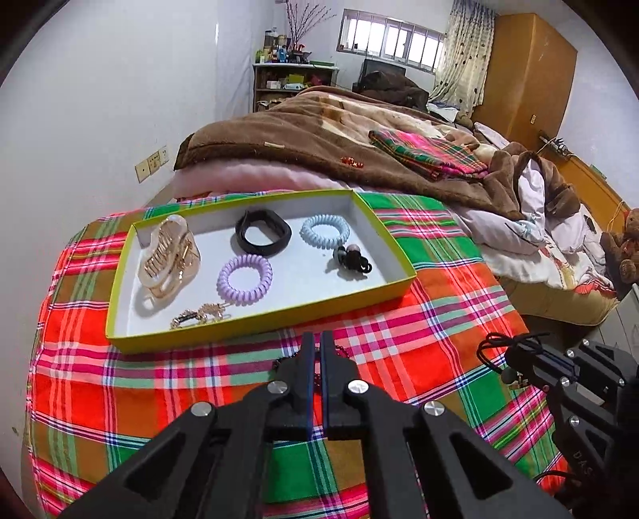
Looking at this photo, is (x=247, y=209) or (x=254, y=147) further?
(x=254, y=147)

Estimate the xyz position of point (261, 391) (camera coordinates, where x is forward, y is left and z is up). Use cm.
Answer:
(7.9, 1.9, -4.1)

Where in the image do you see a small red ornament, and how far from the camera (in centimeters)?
[351, 161], 50.9 centimeters

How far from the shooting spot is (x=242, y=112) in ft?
5.570

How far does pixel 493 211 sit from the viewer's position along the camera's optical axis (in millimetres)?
485

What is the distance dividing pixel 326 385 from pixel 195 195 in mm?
516

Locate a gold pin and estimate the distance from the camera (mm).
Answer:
(201, 315), 195 mm

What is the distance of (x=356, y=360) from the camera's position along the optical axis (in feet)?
0.627

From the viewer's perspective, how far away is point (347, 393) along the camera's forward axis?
7.4 cm

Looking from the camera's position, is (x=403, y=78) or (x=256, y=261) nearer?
(x=256, y=261)

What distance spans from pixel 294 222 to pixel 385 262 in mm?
119

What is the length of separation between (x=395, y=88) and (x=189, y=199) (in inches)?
84.09

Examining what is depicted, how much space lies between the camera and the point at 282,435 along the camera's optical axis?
0.219 ft

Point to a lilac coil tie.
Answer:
(244,274)

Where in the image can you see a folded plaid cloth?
[431, 154]

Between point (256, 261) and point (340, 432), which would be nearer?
point (340, 432)

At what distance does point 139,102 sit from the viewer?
0.667 meters

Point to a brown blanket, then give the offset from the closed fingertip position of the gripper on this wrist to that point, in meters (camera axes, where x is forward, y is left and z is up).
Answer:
[320, 135], offset (0.422, -0.011, 0.389)

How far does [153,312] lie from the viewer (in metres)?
0.193

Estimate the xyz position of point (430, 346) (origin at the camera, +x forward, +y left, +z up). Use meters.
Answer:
(0.204, -0.106, -0.067)

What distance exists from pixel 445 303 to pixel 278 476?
227 millimetres

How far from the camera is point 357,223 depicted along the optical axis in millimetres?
301

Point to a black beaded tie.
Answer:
[351, 259]
